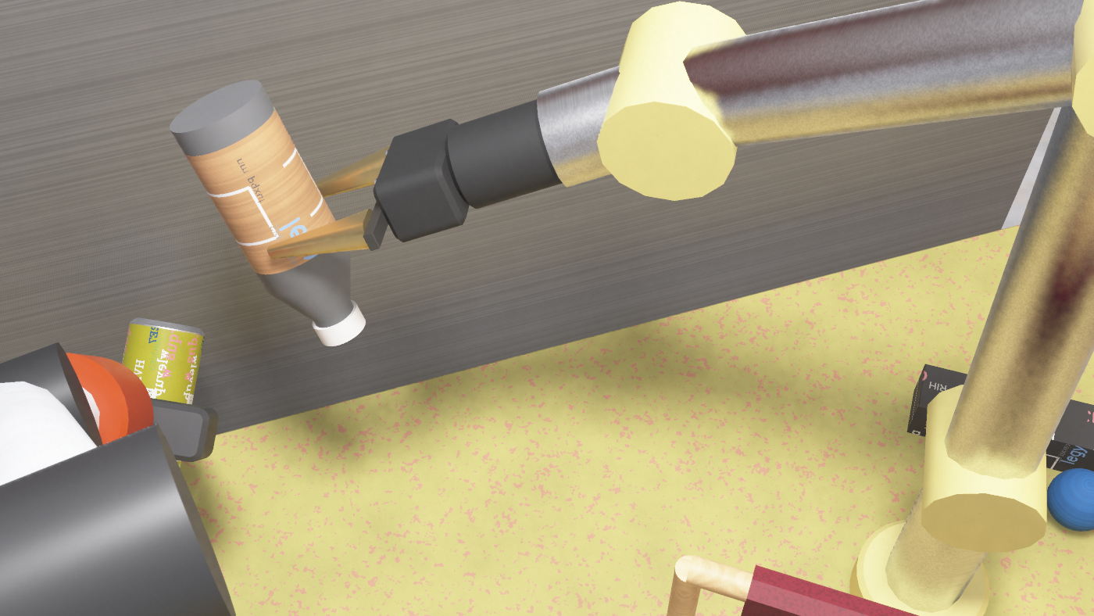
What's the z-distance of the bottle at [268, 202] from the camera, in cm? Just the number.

69.2

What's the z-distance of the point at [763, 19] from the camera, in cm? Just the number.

90.1

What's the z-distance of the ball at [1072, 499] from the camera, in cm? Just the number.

92.0

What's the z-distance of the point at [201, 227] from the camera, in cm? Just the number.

89.2

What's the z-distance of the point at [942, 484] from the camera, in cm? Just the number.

73.6

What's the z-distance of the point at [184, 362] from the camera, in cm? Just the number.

88.3

